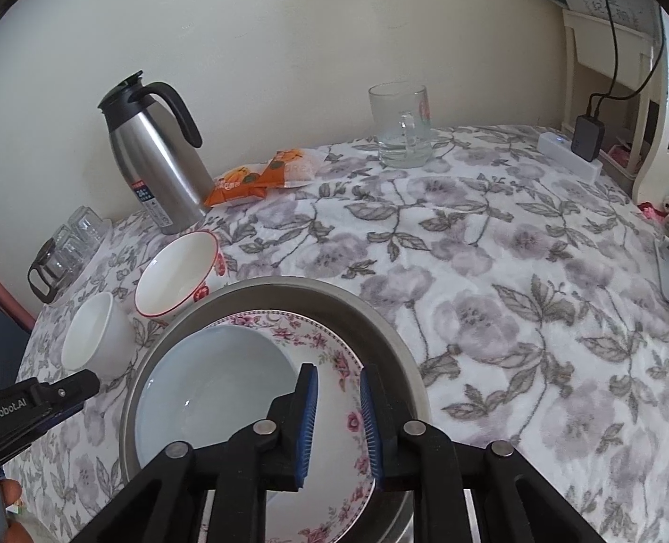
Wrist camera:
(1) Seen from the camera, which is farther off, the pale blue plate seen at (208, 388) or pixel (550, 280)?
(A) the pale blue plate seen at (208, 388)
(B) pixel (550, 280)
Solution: B
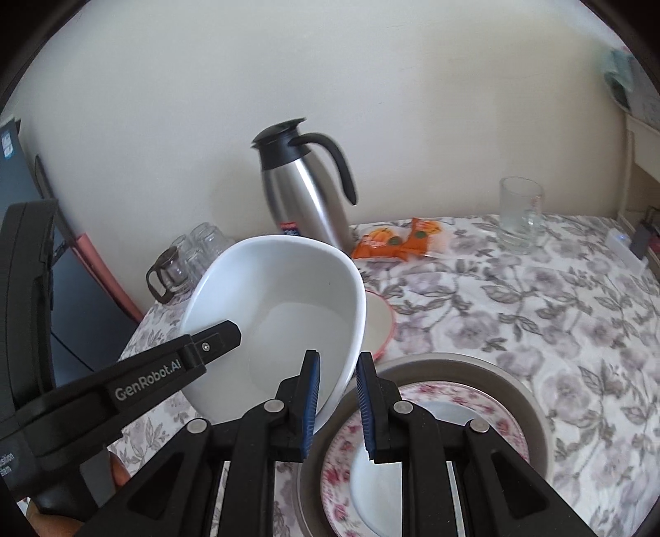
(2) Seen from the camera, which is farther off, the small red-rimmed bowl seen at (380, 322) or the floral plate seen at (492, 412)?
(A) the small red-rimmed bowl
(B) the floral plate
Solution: A
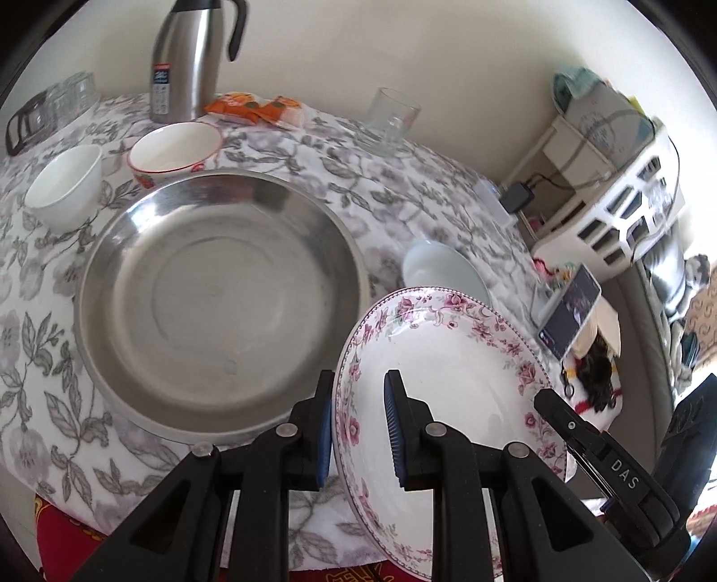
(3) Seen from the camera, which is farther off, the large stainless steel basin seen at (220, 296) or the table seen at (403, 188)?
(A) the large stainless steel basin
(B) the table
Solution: B
